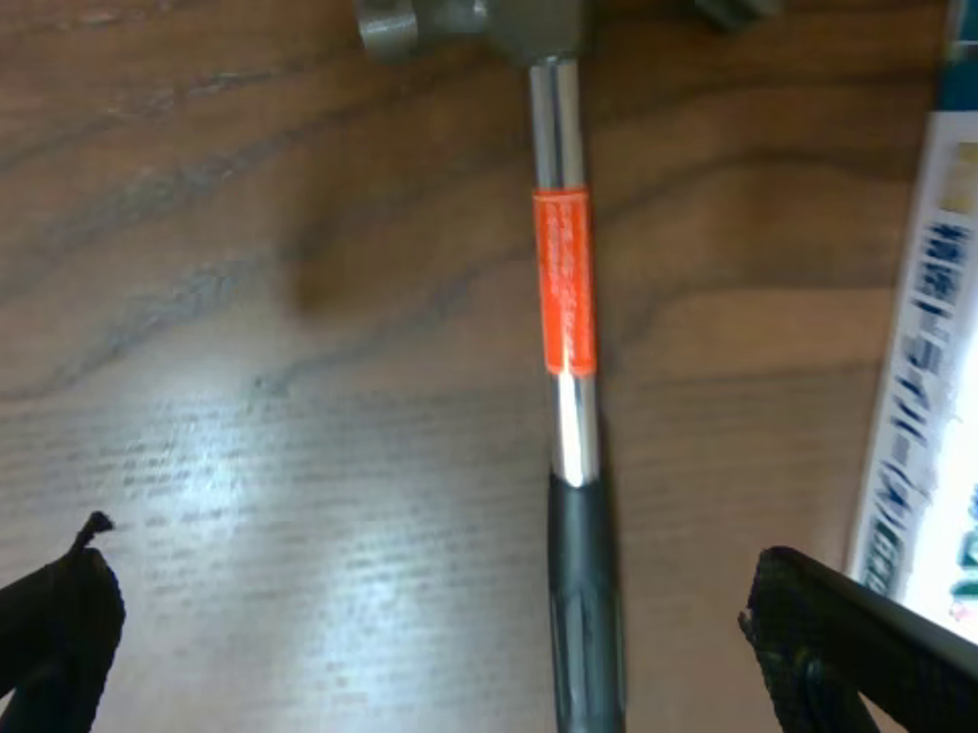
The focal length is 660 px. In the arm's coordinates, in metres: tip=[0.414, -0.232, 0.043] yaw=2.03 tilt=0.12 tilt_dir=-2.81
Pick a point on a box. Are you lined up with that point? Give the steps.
Box: at (970, 528)
Spot straight below the gripper: (425, 447)
Gap right in the image ≈ 0.104 m
Gap up in the image ≈ -0.004 m
Image right, in the arm's axes = (cos(yaw), sin(yaw)) = (cos(2.03), sin(2.03)) = (-0.443, 0.896)
Image up, in the arm's axes = (-sin(yaw), cos(yaw)) = (-0.896, -0.443)
Move = gap right · image right + gap up · image up = 0.104 · (-0.443, 0.896) + (-0.004) · (-0.896, -0.443) = (-0.042, 0.095) m
Goal = tip + move = (0.414, -0.232) + (-0.042, 0.095) = (0.372, -0.137) m
Distance to move = √((-0.042)² + 0.095²) = 0.104 m
Lined up (within 0.02 m)? 0.104 ≥ 0.02, so no
